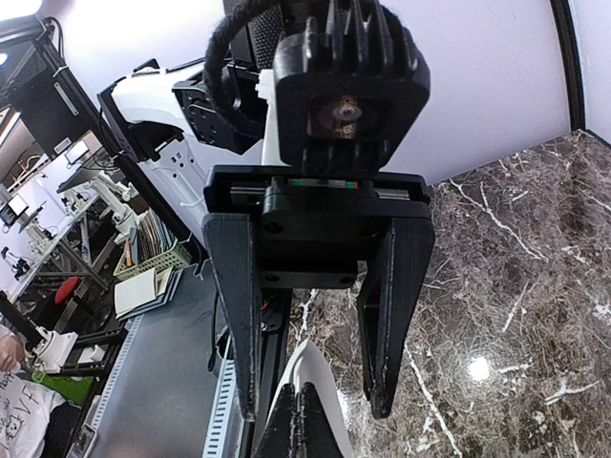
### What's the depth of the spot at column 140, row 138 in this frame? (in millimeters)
I'd say 400 mm.

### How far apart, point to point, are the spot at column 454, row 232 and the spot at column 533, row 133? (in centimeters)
34.6 cm or so.

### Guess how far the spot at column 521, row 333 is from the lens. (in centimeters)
About 32.7 cm from the camera.

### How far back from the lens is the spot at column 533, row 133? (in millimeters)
Close to 576 mm.

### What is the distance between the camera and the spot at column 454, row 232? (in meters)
About 0.510 m.

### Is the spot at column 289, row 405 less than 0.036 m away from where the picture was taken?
no

